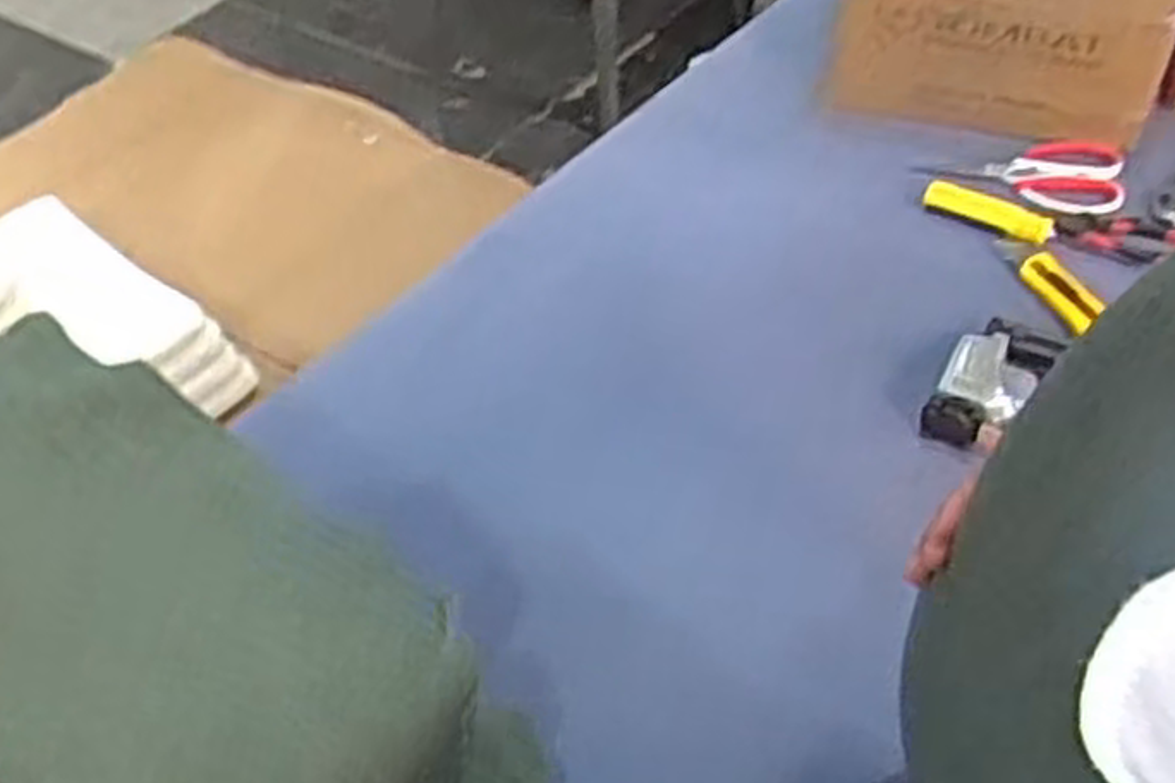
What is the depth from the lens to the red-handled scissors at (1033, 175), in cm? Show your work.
Edge pixels: (914, 171), (1125, 171)
True span across the view ≈ 19.6 cm
Apparent span = 1125 - 914 = 211 px
Focal length ≈ 1240 px
Distance from the camera = focal length * true span / apparent span = 1240 * 19.6 / 211 = 115.2 cm
